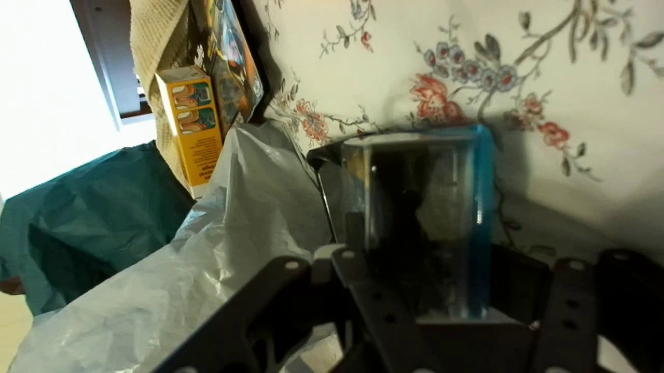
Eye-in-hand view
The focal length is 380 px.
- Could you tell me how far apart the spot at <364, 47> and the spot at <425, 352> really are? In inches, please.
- About 6.0 in, straight-line.
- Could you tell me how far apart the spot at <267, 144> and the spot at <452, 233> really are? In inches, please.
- About 8.1 in, straight-line.
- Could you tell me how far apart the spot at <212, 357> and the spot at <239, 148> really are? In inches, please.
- About 9.2 in, straight-line.
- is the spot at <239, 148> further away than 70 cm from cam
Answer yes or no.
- no
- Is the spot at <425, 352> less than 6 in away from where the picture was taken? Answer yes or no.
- yes
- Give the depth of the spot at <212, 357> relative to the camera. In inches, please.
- It's 3.2 in away.
